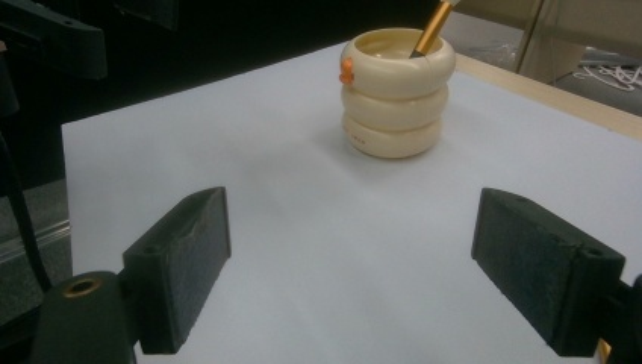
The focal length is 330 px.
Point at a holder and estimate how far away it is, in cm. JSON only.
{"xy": [397, 91], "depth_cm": 27.6}
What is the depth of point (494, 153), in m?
0.33
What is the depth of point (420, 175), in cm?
31.2
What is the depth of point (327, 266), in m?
0.24
